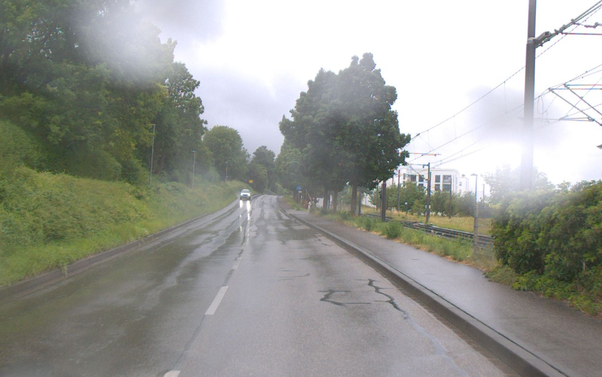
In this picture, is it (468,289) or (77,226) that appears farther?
(77,226)

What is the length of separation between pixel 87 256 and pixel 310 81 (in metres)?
50.0

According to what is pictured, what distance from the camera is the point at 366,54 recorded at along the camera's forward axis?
44.1m

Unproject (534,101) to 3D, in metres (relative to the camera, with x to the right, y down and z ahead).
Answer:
(5.43, -1.92, 15.92)

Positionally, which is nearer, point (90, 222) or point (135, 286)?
point (135, 286)

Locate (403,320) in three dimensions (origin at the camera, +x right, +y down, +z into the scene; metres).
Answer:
(1.35, 1.65, 8.98)

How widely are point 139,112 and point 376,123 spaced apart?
1519 cm

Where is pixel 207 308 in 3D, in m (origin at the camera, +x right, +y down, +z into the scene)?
(-1.33, 1.62, 9.68)

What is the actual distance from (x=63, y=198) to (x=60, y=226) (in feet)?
4.69

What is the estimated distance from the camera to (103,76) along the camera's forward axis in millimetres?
38267

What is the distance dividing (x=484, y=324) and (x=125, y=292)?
610cm

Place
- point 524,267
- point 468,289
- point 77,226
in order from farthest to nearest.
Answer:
point 77,226
point 524,267
point 468,289

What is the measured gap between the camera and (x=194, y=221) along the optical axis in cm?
4180

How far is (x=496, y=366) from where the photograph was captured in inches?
254

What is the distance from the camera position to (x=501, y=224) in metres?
13.1

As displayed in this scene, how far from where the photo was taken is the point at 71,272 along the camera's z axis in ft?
45.4

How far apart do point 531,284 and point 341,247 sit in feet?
39.3

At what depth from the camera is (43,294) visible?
40.7 feet

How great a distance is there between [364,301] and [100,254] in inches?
339

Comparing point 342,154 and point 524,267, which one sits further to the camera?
point 342,154

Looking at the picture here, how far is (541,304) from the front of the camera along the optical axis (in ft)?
35.0

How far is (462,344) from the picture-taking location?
751cm

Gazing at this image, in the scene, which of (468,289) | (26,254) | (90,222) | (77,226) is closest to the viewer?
(468,289)
